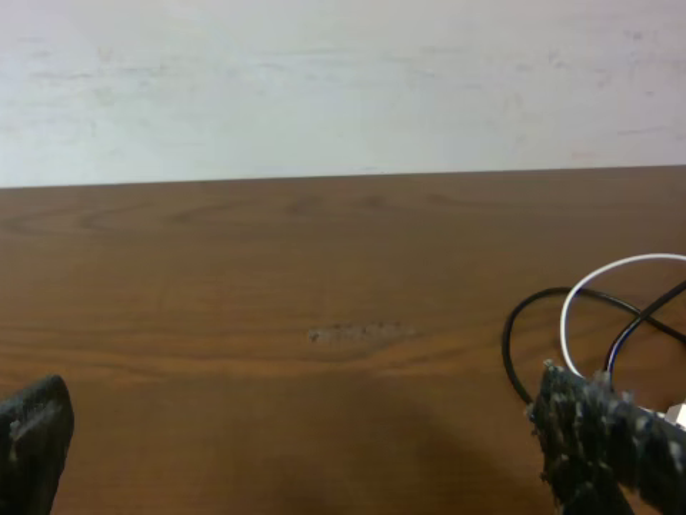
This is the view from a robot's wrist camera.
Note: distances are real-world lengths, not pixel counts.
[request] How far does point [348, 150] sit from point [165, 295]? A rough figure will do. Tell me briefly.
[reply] Approximately 308mm.
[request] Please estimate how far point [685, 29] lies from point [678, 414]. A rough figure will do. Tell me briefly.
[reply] Around 464mm, point to point.
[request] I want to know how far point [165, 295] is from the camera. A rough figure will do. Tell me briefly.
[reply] About 389mm.
